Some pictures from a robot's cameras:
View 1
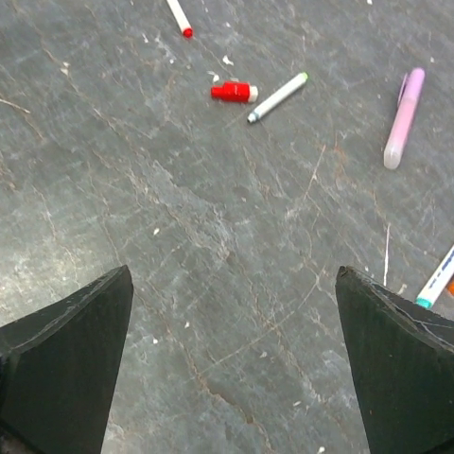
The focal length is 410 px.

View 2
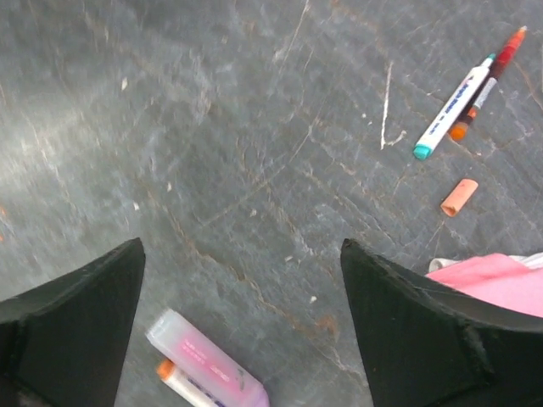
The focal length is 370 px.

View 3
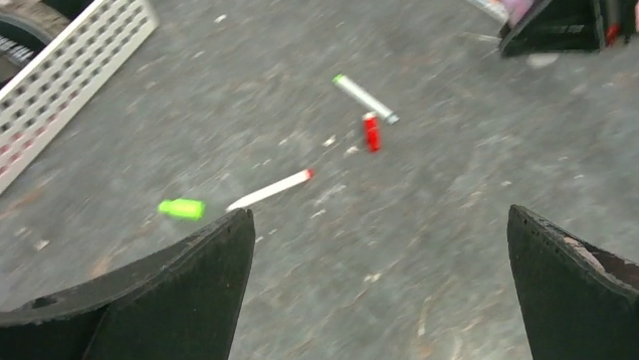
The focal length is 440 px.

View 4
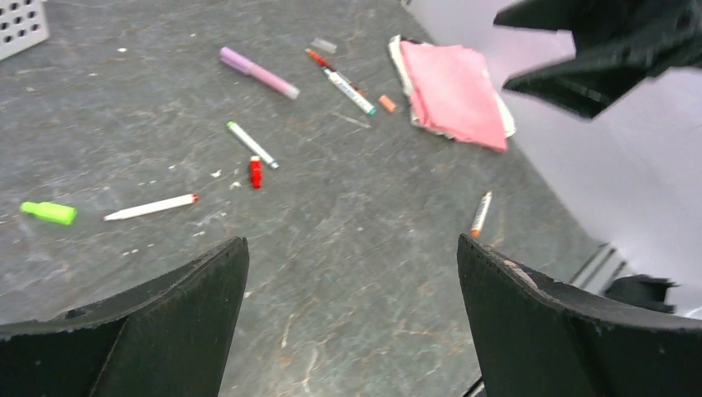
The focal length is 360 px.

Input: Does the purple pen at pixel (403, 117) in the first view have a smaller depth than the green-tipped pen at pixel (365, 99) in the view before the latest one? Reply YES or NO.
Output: YES.
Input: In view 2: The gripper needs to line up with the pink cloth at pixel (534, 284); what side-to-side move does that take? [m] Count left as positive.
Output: -0.205
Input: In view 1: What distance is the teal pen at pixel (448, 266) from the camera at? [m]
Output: 0.337
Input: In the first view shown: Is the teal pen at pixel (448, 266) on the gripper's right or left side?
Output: right
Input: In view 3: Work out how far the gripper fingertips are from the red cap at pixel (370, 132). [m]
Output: 0.290
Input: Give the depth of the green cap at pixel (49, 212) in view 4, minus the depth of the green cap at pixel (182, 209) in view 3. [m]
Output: -0.081
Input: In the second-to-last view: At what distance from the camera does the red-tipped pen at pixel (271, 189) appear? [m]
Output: 0.407
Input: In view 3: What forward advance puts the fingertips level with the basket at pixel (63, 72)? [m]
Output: 0.231
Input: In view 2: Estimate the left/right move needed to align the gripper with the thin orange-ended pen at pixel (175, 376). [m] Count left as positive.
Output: 0.041
